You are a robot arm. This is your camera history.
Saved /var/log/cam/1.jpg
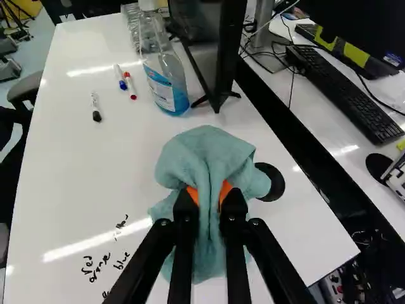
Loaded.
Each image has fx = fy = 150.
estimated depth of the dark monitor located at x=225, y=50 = 26 cm.
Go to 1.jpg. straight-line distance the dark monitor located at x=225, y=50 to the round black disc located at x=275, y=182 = 27 cm.
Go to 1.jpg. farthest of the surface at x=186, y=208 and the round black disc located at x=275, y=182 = The round black disc located at x=275, y=182.
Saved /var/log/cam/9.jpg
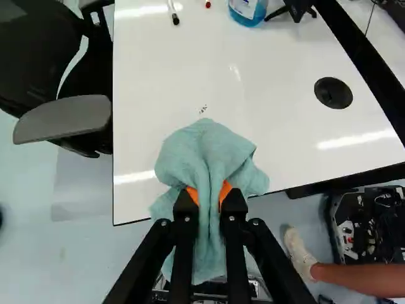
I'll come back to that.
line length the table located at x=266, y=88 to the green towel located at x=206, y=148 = 27 cm.
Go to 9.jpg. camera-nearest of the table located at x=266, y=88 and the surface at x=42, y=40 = The table located at x=266, y=88.
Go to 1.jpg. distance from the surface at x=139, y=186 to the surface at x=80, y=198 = 12 cm.
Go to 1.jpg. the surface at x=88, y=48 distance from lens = 56 cm.
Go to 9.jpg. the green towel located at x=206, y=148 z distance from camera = 17 cm.
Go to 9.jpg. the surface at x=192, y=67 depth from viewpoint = 37 cm.
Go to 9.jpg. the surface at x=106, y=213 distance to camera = 101 cm.
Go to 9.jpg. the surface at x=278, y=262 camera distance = 9 cm.
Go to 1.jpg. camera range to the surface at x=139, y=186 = 32 cm.
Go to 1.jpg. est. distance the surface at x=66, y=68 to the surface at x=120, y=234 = 60 cm.
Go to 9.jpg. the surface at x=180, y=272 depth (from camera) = 9 cm.
